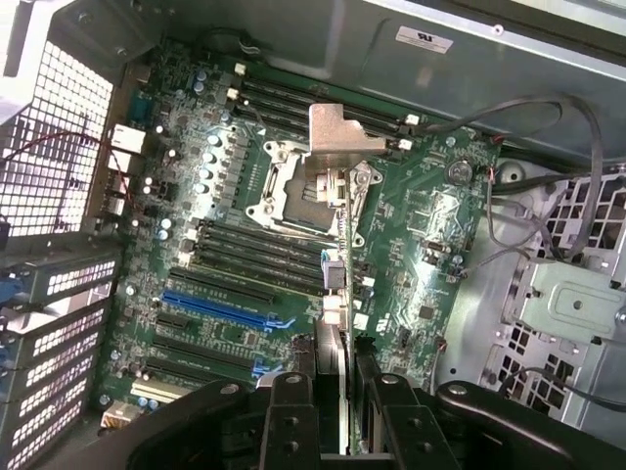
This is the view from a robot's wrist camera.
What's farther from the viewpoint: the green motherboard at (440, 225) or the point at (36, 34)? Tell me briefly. The green motherboard at (440, 225) sits farther back.
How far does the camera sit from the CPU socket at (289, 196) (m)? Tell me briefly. Close to 0.322 m.
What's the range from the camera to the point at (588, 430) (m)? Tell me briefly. That's 0.264 m.
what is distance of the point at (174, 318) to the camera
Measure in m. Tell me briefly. The point at (174, 318) sits about 0.328 m away.
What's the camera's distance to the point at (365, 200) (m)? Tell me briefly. The camera is 0.326 m from the point at (365, 200).
